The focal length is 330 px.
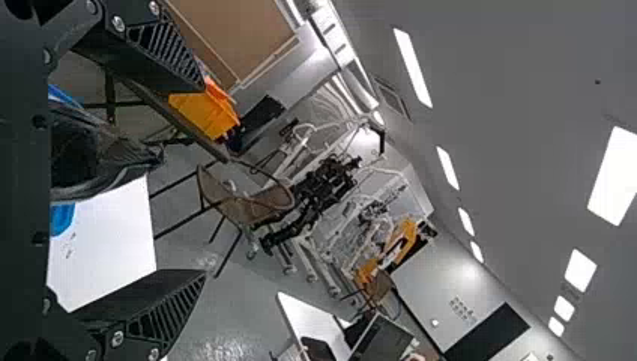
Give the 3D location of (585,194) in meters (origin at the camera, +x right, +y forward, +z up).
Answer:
(2.481, 3.067, -0.150)

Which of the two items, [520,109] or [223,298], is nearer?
[223,298]

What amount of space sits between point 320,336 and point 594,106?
2473 millimetres

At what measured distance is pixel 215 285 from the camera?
2.210 m

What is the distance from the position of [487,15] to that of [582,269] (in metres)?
3.517

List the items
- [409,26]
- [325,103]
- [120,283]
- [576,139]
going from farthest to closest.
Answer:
[325,103]
[409,26]
[576,139]
[120,283]

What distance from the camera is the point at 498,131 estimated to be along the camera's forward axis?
356.7 cm

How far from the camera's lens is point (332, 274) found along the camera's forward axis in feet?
15.890

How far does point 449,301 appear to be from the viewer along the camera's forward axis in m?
7.506

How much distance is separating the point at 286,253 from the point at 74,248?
3314 mm

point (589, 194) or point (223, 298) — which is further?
point (589, 194)

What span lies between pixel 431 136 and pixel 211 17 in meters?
3.684

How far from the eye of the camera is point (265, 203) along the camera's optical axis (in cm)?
203.2

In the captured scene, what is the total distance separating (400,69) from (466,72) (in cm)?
138.6

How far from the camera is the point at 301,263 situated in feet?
13.233

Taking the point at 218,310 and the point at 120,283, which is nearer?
the point at 120,283

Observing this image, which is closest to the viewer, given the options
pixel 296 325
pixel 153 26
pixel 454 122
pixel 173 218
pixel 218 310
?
pixel 153 26

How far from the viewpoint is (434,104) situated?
14.413ft

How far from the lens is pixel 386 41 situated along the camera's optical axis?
4.305 m

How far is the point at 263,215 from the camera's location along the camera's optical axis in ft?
7.032

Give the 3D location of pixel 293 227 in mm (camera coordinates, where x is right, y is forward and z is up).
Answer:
(-315, 3437, -514)

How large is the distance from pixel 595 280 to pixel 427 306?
4.002 metres

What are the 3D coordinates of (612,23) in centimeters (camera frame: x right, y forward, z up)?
(159.6, 179.7, 86.1)
